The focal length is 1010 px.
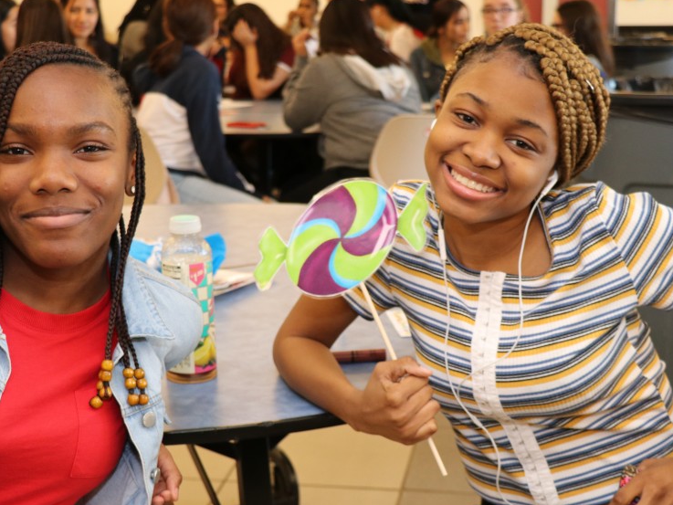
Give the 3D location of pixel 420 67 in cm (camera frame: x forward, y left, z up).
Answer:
(561, -46, 102)

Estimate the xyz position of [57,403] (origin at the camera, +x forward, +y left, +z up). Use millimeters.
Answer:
(1186, 329, -177)

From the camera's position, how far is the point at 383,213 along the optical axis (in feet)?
4.06

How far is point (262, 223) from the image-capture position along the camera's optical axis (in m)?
2.33

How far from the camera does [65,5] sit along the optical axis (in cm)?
552

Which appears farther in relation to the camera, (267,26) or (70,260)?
(267,26)

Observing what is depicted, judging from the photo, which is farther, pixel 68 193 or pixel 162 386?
pixel 162 386

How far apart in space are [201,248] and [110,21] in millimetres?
9747

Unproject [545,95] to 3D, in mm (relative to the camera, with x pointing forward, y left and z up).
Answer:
(1285, -264, 198)

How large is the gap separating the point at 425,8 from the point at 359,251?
18.6 ft

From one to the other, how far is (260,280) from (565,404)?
445mm

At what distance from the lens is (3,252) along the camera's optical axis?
3.95ft

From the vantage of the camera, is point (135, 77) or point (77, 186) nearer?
point (77, 186)

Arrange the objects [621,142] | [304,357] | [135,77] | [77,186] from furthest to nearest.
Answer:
[135,77] → [621,142] → [304,357] → [77,186]

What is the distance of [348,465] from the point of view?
2.87 metres

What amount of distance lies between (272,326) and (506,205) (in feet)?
1.67

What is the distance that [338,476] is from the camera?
2.81 metres

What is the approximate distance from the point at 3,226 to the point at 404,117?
2328mm

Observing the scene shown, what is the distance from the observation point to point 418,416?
1.21 metres

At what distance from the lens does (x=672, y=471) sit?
1.31 m

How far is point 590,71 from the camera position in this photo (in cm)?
130

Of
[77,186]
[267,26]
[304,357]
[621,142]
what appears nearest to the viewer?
[77,186]

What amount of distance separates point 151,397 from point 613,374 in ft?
2.01
